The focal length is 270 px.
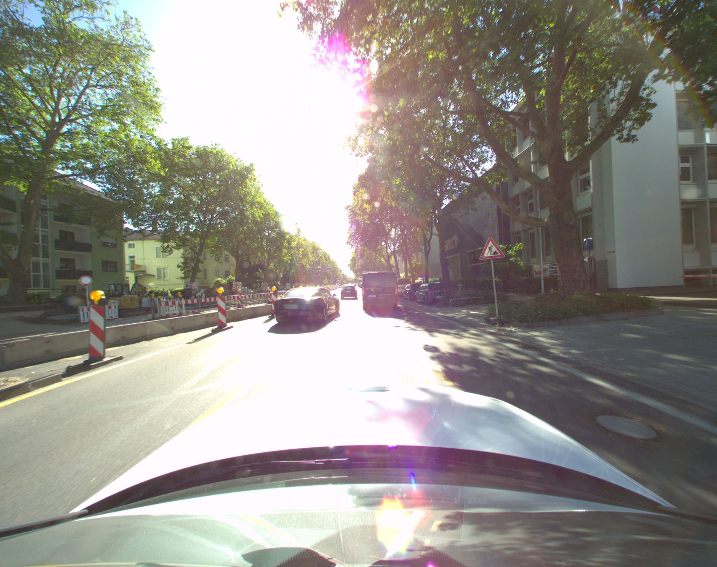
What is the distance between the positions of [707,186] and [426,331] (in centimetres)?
2282

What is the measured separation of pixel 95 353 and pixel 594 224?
24.2 m

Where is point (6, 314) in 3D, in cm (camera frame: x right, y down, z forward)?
(-1704, 155, 1281)

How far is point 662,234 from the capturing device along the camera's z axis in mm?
16789

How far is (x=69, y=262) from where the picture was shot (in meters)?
28.8

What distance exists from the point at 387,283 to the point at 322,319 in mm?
5544

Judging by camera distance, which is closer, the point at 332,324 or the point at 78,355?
the point at 78,355

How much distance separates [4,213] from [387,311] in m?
32.7

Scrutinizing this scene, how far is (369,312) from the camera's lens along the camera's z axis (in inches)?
560

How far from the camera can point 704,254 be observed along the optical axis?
1715 cm

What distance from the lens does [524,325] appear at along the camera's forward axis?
8263 millimetres

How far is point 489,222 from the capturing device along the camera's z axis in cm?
2840

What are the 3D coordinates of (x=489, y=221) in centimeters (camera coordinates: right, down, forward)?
(1329, -634, 2839)

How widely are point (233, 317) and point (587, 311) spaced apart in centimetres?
1295

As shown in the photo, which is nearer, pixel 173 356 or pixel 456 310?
pixel 173 356

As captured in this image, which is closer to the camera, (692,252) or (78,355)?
(78,355)

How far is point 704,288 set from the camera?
15621 mm

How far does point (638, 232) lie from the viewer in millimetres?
16709

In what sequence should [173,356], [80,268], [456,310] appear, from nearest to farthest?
[173,356]
[456,310]
[80,268]

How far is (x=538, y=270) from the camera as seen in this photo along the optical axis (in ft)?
62.6

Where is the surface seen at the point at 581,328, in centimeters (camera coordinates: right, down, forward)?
(608, 127, 749)

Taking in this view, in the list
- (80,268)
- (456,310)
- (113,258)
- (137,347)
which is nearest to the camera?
(137,347)

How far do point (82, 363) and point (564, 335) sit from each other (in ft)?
35.4
